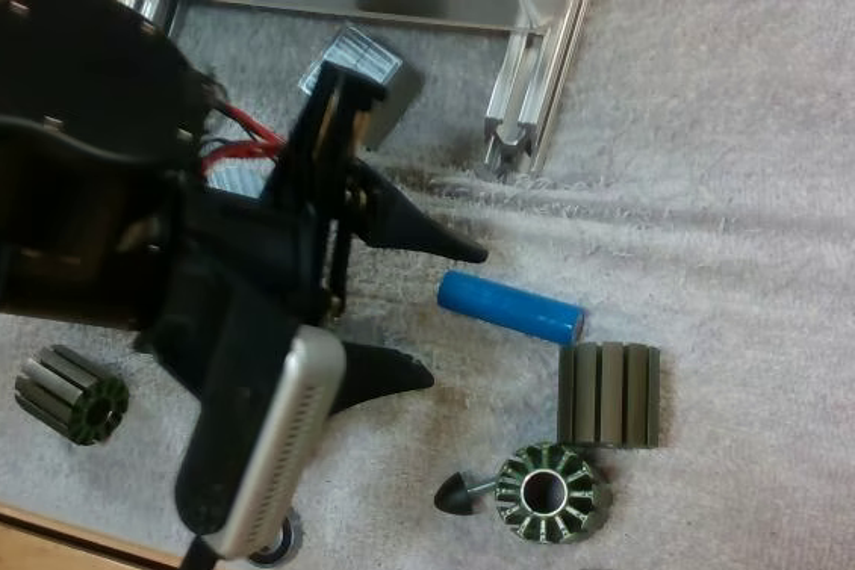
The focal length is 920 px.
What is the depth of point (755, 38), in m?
0.40
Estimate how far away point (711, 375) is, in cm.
38.3
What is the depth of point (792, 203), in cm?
38.1
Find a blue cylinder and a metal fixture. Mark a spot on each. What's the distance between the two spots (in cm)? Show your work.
Blue cylinder: pixel (547, 318), depth: about 39.9 cm
Metal fixture: pixel (550, 495), depth: about 36.4 cm
Gap in the image plane: about 7.2 cm
Depth gap = 39.9 - 36.4 = 3.5 cm
Distance = sqrt(gap in the image plane^2 + depth gap^2) = sqrt(7.2^2 + 3.5^2) = 8.0 cm
